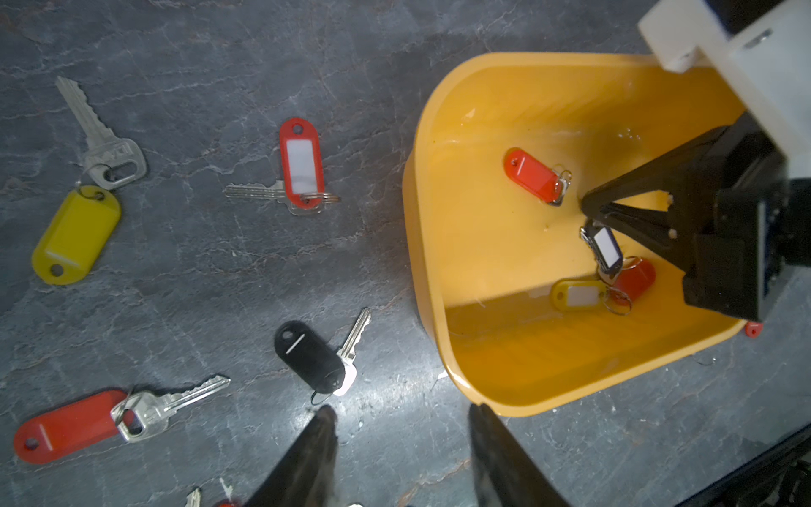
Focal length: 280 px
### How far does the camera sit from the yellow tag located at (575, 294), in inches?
8.7in

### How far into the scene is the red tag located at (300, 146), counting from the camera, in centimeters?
16.7cm

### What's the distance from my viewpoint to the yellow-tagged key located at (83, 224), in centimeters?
13.9cm

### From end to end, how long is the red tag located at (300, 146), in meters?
0.050m

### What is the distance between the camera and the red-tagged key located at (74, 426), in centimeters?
14.2cm

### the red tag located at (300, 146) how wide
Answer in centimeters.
2.2cm

